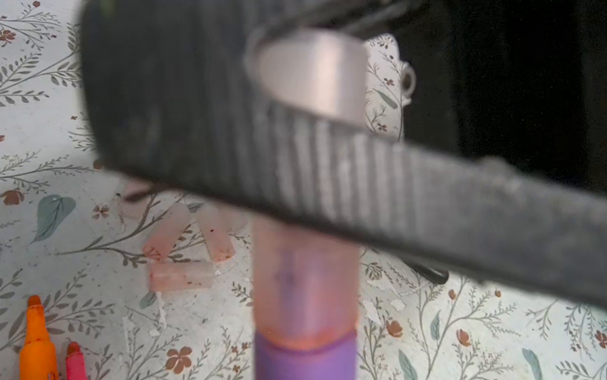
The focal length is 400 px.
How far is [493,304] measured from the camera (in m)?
0.316

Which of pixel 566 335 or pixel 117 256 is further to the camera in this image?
pixel 566 335

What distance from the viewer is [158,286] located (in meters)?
0.226

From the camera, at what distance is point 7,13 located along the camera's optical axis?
0.321 metres

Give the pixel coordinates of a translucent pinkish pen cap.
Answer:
(304, 282)

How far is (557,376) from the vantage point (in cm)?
29.6

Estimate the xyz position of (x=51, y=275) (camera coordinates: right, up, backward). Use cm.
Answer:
(-13.9, -4.4, -21.6)

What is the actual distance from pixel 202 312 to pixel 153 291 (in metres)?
0.030

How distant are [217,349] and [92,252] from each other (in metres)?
0.091

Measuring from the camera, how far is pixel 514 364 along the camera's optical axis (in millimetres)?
289

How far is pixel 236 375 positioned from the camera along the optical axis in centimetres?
21.9

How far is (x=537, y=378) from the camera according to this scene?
0.289 meters

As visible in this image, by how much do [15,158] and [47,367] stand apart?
133 millimetres

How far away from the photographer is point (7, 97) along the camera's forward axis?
0.899 ft

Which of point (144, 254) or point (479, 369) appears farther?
point (479, 369)

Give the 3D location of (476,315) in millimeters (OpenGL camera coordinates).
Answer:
(130, -89, -304)

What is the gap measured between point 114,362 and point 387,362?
0.161 meters

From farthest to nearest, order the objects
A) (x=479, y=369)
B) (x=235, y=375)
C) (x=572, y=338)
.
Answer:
1. (x=572, y=338)
2. (x=479, y=369)
3. (x=235, y=375)
